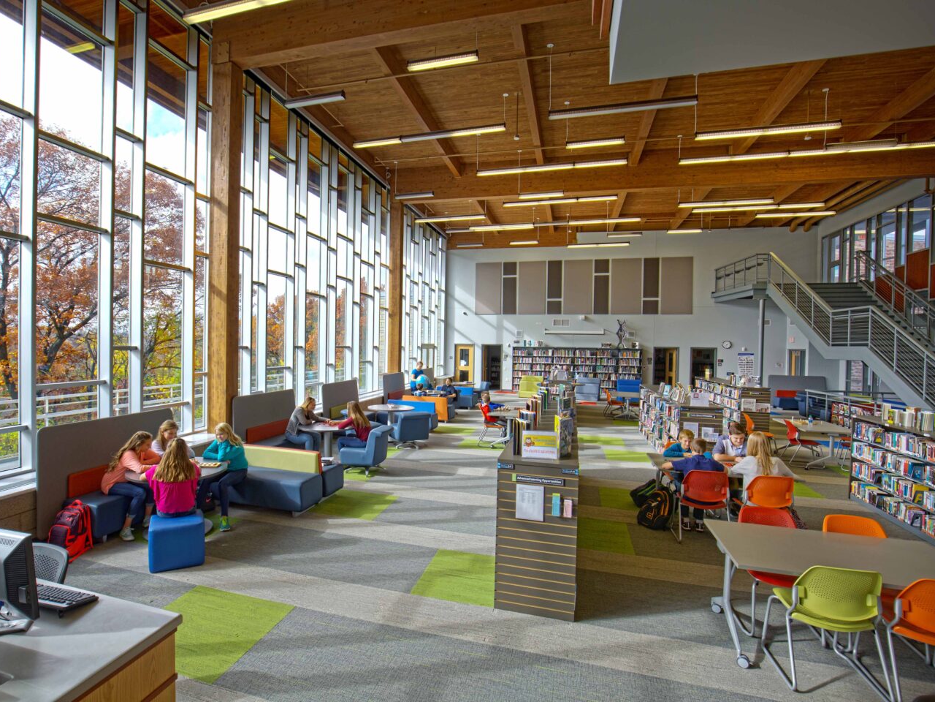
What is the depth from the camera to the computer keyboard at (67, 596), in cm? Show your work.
Edge pixels: (36, 584), (98, 599)
Physical size parallel to the image plane ≈ 29.3 cm
Size in pixels = √((98 − 36)² + (599 − 584)²) = 64 px
Focal length ≈ 520 px
Depth = focal length × physical size ÷ size in pixels = 520 × 29.3 ÷ 64 = 238.1 cm
